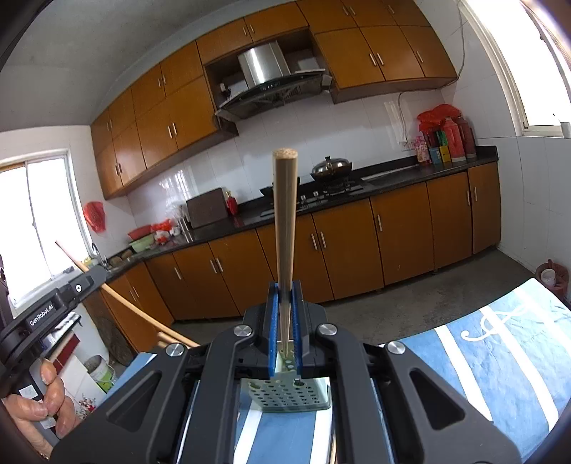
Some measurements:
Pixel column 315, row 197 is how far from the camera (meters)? 1.52
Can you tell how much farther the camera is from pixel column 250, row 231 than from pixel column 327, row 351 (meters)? 1.42
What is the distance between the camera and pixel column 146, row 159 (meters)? 1.67
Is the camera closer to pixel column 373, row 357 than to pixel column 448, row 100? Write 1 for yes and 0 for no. 1
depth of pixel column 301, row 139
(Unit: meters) 1.81
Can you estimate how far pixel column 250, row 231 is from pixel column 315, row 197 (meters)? 0.51
